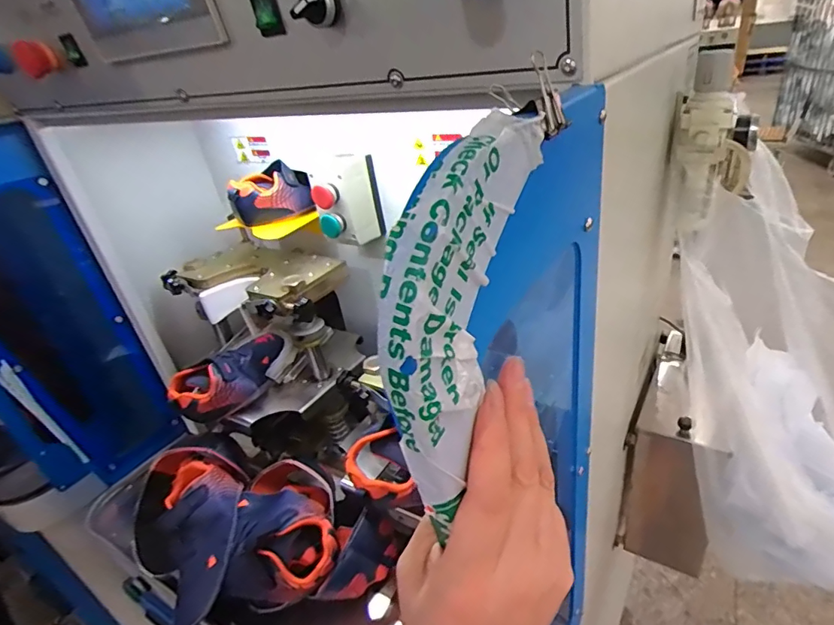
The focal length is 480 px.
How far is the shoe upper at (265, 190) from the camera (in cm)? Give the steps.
Edges: (230, 203), (309, 181)
True span ≈ 13.4 cm
Apparent span = √((309 - 230)² + (203 - 181)²) = 82 px
Depth = focal length × true span / apparent span = 480 × 13.4 / 82 = 78.4 cm
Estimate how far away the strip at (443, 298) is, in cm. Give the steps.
Edges: (539, 116), (437, 538)
True span ≈ 17.2 cm
Apparent span = √((539 - 437)² + (538 - 116)²) = 434 px
Depth = focal length × true span / apparent span = 480 × 17.2 / 434 = 19.0 cm
